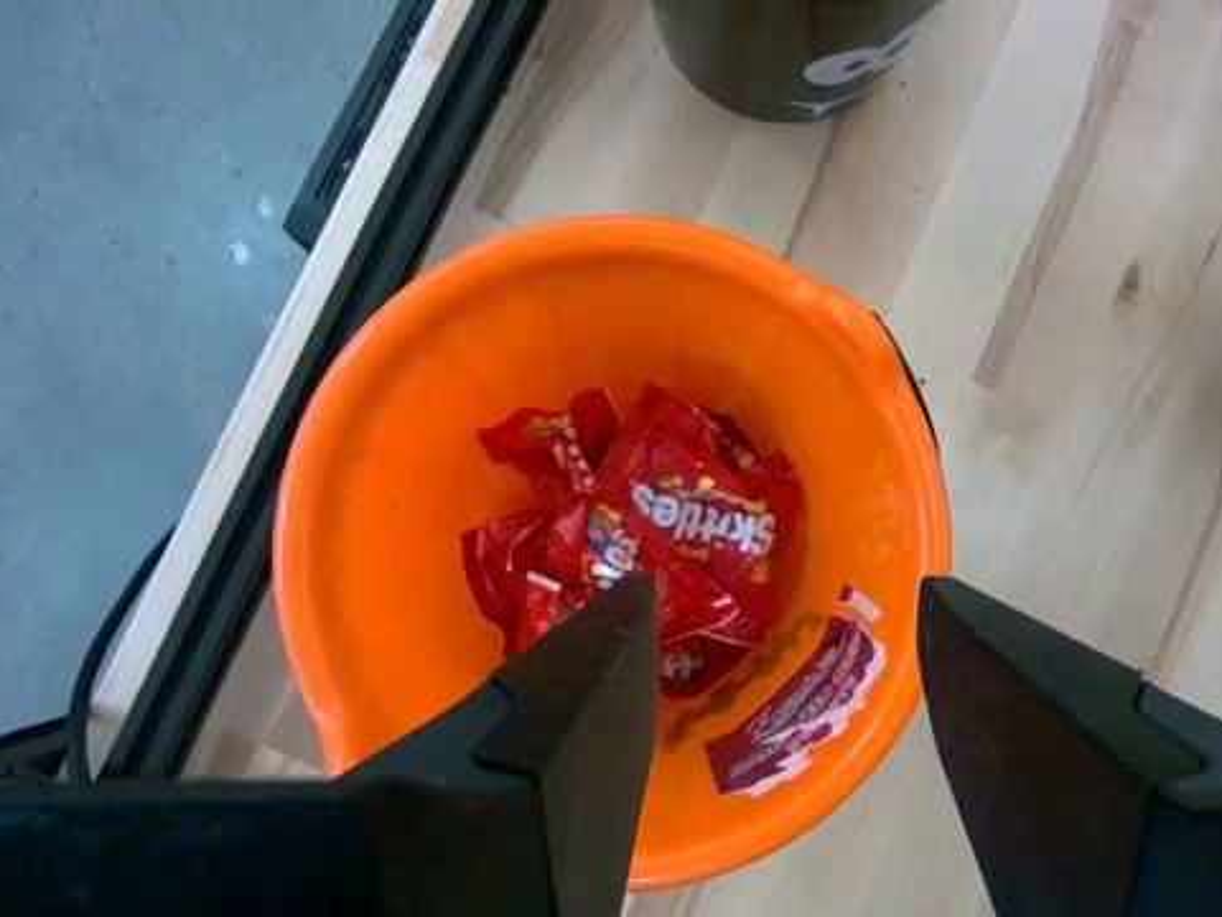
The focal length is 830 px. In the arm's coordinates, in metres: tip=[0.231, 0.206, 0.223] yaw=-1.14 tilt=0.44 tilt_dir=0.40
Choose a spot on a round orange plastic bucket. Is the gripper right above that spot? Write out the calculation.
Round orange plastic bucket: at (622, 304)
Going straight down, the gripper lands at: (744, 571)
Offset right in the image ≈ -0.037 m
Offset up in the image ≈ 0.076 m
Image right, in the arm's axes = (cos(yaw), sin(yaw)) = (cos(-1.14), sin(-1.14)) = (0.418, -0.909)
Image up, in the arm's axes = (-sin(yaw), cos(yaw)) = (0.909, 0.418)
Move = offset right * image right + offset up * image up = -0.037 * (0.418, -0.909) + 0.076 * (0.909, 0.418) = (0.054, 0.065) m
Goal = tip + move = (0.231, 0.206) + (0.054, 0.065) = (0.285, 0.271) m
Length of the move = sqrt(0.054^2 + 0.065^2) = 0.085 m
Lined up (within 0.02 m)? 0.085 >= 0.02, so no
